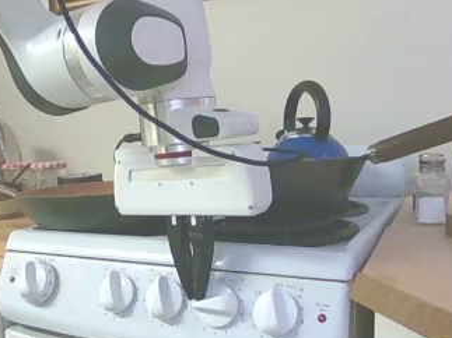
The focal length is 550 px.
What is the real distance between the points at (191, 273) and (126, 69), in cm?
24.4
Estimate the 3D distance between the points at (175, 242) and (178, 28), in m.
0.235
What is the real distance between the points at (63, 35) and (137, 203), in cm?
21.4
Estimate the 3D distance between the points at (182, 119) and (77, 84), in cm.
11.0
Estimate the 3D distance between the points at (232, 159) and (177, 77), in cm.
9.8
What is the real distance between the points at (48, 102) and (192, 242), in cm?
21.4
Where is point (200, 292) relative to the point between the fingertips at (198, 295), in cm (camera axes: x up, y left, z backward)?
0.5, -0.3, 1.1
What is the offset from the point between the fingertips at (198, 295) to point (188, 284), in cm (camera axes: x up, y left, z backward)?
1.4, 1.1, 0.8
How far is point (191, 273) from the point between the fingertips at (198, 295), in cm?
3.1
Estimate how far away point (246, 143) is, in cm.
55.9
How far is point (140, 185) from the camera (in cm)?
63.9
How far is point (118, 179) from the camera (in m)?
0.660
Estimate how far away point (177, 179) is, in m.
0.604
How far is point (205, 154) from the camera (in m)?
0.566
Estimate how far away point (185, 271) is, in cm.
62.3
